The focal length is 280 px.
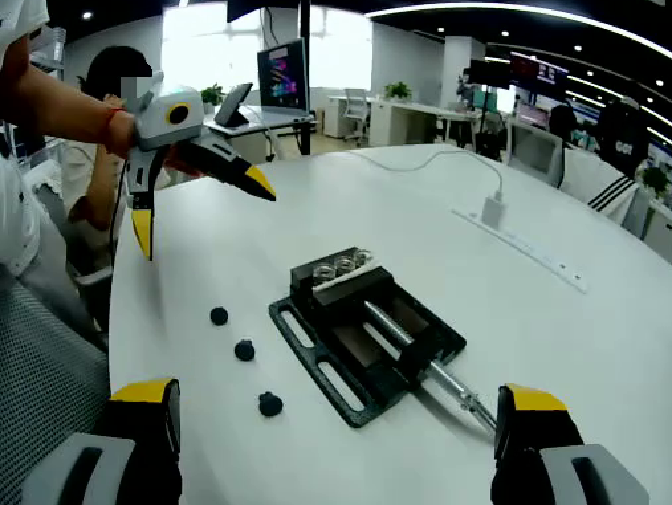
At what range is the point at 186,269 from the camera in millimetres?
324

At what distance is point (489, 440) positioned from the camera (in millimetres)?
159

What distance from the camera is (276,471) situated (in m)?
0.15

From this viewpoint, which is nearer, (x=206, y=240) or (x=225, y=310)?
(x=225, y=310)

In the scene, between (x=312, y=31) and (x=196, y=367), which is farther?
(x=312, y=31)

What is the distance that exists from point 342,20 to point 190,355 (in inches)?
199.41

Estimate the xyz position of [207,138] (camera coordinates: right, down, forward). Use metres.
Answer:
(-0.147, -0.131, 0.281)

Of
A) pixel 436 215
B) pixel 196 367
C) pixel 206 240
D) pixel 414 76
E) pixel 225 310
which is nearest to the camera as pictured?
pixel 196 367

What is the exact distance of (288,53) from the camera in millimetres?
671

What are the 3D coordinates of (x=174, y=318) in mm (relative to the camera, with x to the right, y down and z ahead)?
(-169, 70, 255)

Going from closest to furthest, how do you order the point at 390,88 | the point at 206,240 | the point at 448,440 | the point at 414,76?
the point at 448,440 → the point at 206,240 → the point at 390,88 → the point at 414,76

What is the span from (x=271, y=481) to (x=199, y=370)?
11.5cm

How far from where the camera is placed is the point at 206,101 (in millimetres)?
2430

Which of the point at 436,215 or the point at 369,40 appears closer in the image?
the point at 436,215

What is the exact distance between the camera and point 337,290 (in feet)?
0.79

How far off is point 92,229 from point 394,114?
334.7 centimetres

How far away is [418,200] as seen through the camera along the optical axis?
52.3cm

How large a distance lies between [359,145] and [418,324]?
386.7 cm

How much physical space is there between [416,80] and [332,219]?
5.58 m

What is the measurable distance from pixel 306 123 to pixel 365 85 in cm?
437.1

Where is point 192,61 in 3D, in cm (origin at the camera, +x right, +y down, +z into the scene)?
(-200.6, -270.9, 292.6)

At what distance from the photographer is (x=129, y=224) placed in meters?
0.42

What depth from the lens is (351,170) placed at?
0.66 m
